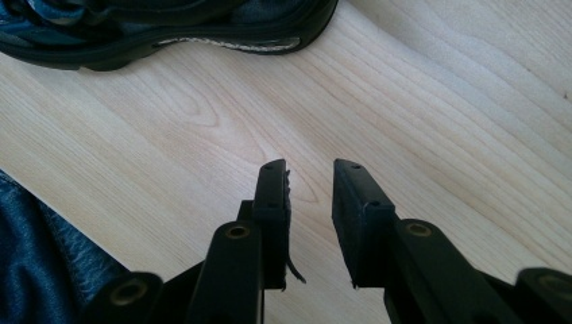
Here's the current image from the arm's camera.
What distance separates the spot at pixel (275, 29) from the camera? I'd say 140 mm.
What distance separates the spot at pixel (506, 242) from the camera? I'd say 171 mm.
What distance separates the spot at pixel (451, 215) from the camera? I'd say 172 mm.
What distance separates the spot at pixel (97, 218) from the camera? I'd say 194 mm.
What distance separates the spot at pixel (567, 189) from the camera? I'd say 164 mm.
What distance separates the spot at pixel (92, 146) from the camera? I'd say 187 mm.
